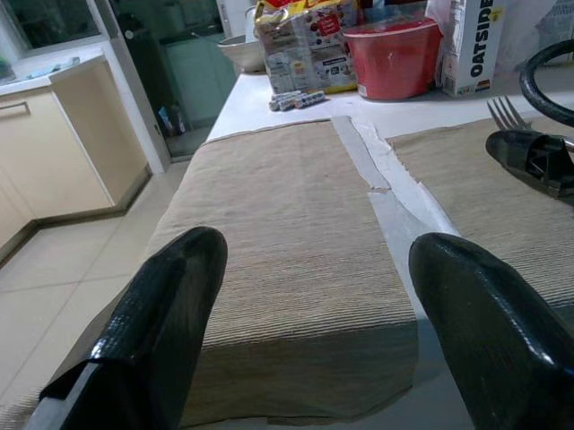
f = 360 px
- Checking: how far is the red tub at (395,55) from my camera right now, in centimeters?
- That's 43.0 centimeters.
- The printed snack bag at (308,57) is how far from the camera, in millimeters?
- The depth is 524 millimeters.
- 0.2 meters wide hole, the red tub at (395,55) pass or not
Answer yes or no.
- yes
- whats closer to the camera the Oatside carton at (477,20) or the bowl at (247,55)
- Looks like the Oatside carton.
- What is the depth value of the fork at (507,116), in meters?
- Maybe 0.339 meters.
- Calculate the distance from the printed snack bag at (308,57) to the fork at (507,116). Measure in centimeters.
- They're about 29.1 centimeters apart.
